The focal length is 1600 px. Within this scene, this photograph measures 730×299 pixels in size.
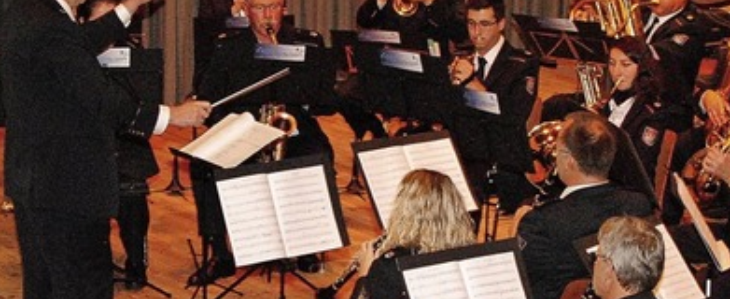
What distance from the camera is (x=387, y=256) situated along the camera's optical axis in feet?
17.4

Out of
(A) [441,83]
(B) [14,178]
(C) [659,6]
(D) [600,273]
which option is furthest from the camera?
(C) [659,6]

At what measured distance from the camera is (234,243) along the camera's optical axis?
5.62m

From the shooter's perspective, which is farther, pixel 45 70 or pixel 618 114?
pixel 618 114

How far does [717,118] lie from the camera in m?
7.61

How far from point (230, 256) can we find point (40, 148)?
259 cm

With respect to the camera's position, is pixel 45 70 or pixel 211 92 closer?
pixel 45 70

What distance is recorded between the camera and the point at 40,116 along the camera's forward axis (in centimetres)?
567

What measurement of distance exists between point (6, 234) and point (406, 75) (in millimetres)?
2710

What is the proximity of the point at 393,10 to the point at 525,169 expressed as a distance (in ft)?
8.30

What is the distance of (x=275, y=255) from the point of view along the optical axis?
5703mm

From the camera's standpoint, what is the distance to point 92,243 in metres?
5.86

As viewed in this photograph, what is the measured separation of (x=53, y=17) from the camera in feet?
18.4

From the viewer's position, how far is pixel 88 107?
18.5 feet

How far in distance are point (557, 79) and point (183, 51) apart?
3.09m

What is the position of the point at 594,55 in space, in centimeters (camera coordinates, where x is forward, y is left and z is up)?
(822, -118, 48)

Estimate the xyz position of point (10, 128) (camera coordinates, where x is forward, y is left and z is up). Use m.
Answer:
(5.80, 1.30, 0.08)

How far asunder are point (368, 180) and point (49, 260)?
124cm

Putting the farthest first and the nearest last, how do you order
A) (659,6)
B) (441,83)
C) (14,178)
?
(659,6)
(441,83)
(14,178)

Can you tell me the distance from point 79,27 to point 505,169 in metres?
2.92

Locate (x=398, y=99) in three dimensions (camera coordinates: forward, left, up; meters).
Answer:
(7.78, -0.16, 0.24)

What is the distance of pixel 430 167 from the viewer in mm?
6280

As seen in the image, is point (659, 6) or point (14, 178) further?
point (659, 6)
